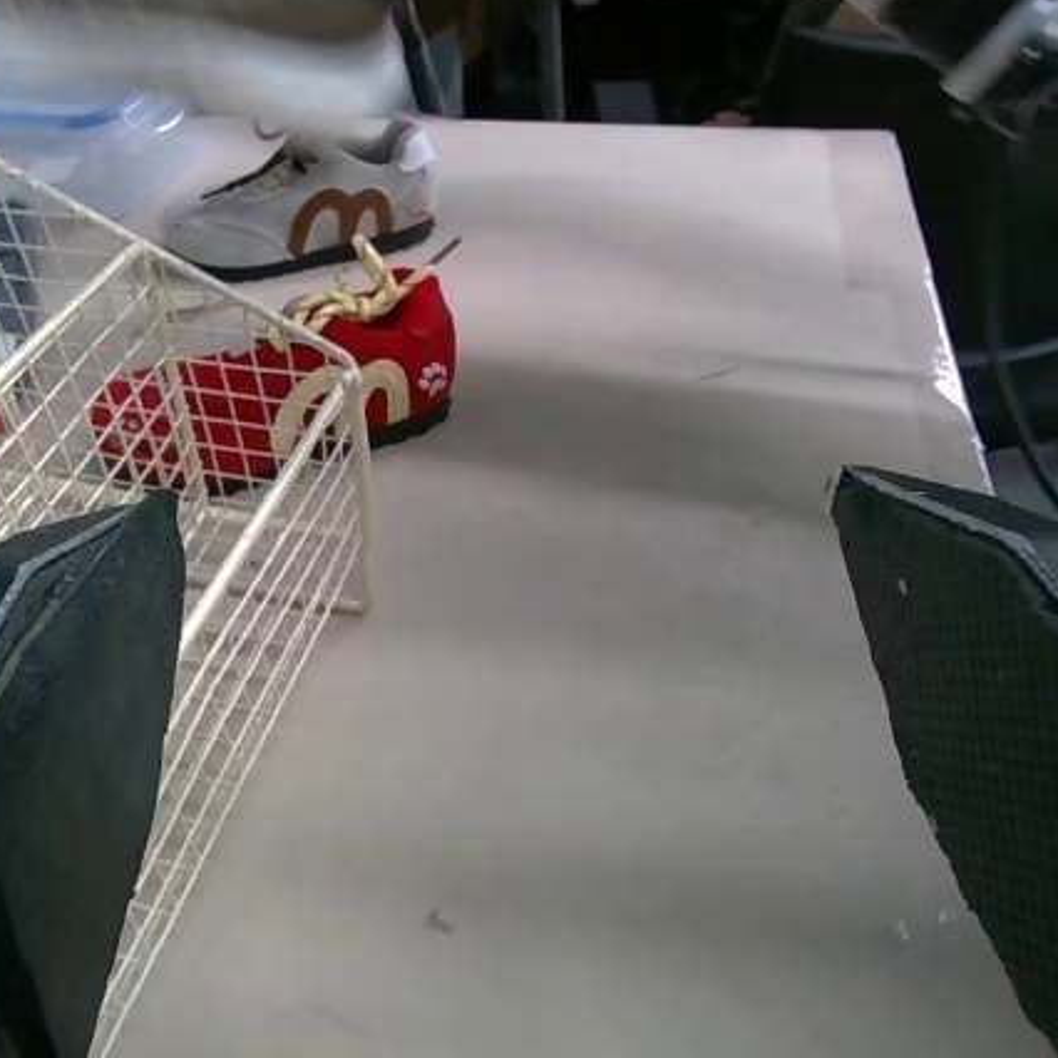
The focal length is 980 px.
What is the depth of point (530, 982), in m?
0.25
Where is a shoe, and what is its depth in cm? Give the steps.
Location: (284, 219)
Edge pixels: (163, 231), (435, 175)
Size in the image = sqrt((435 - 163)^2 + (231 - 175)^2) = 278 px
Physical size: about 17.0 cm
Distance from the camera = focal length * physical size / size in the image = 980 * 17.0 / 278 = 59.9 cm
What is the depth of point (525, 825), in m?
0.29
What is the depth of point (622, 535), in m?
0.38
